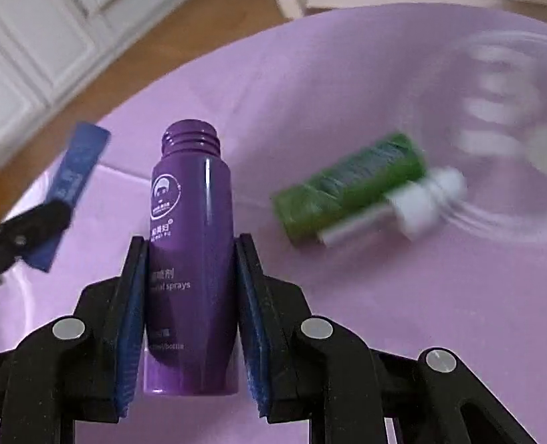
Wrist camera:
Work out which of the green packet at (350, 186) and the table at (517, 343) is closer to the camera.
table

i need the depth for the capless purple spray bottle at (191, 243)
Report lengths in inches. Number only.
4

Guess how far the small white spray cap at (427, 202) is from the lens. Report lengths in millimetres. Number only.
208

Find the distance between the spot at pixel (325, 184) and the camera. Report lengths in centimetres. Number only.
22

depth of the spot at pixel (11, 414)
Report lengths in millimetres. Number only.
54

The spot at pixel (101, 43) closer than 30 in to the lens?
no

